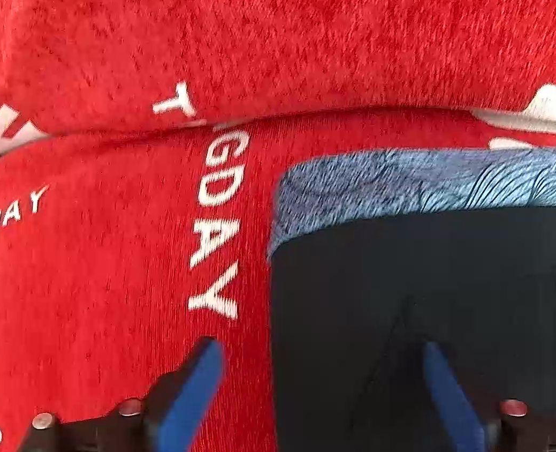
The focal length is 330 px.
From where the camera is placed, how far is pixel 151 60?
18.3 centimetres

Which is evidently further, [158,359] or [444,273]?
[158,359]

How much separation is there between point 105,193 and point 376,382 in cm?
25.3

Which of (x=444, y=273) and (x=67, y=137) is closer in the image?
(x=444, y=273)

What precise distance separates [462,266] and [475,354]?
3.5 centimetres

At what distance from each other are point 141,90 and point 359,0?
0.502 ft

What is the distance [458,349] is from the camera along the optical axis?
0.332 ft

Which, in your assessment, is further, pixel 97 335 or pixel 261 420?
pixel 97 335

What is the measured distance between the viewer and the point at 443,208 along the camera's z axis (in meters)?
0.120

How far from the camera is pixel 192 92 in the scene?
20.2 centimetres

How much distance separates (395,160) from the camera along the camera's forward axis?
135mm

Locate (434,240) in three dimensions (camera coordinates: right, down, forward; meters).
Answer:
(0.060, 0.005, 0.117)

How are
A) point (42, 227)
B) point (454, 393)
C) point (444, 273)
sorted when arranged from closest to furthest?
1. point (454, 393)
2. point (444, 273)
3. point (42, 227)

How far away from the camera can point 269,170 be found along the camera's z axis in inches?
9.00

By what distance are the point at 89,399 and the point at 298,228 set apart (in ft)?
0.682

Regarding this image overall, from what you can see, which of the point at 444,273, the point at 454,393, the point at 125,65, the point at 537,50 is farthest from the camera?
the point at 125,65

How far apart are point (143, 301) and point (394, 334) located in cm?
17.0

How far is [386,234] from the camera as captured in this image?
0.121 m

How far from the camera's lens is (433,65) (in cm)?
16.2

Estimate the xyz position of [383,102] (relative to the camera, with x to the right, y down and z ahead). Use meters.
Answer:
(0.066, -0.082, 0.196)

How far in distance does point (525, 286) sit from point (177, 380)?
132 millimetres

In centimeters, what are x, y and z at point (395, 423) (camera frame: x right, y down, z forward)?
(4.0, 6.9, 9.5)

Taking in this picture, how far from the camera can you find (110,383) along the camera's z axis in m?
0.196
